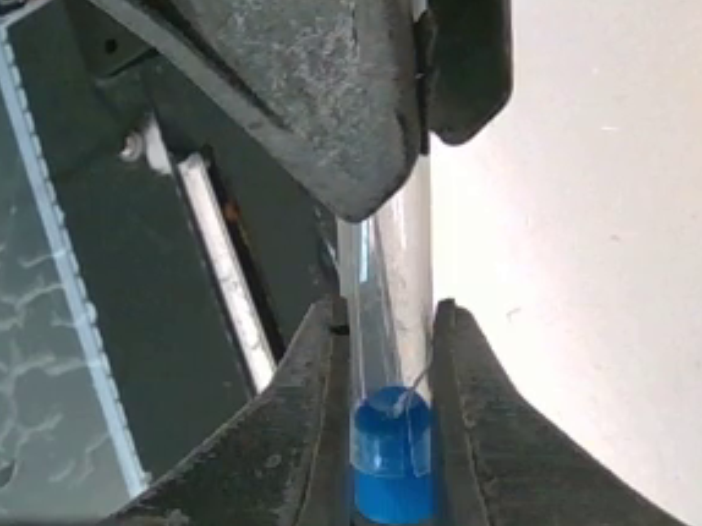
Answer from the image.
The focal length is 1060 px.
**How far into the scene is the surface at (221, 8), counting from the camera (centimetres)?**
about 11.6 centimeters

**what is distance of the surface at (341, 111) to the camera
[centimetres]**
about 11.5 centimeters

**Between the surface at (571, 233) and the surface at (211, 192), what's the distance (centimetres)?**
about 14.3 centimeters

**Is the camera closer to the surface at (571, 233) than to the surface at (211, 192)? Answer yes or no.**
yes

**Estimate the distance from the camera to the surface at (121, 488). [centimetres]**
about 42.9 centimeters

**How far is the surface at (130, 422) away from the surface at (221, 8) (centimetres)?**
about 33.0 centimeters

**Between the surface at (130, 422) and the surface at (260, 106), which is further from where the shot was taken?**
the surface at (130, 422)

**What is the true 3D distance from the surface at (121, 488) to the surface at (341, 111) (centimetres)?**
about 34.2 centimeters

